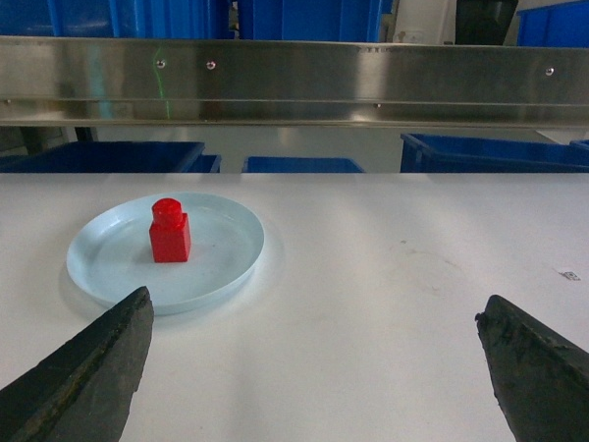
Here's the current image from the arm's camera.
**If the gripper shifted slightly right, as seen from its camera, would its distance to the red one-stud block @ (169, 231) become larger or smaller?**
Larger.

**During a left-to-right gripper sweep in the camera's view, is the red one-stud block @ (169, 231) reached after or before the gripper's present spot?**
Before.

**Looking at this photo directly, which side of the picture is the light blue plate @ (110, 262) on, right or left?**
Left.

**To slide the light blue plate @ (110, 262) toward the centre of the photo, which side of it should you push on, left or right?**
Left.

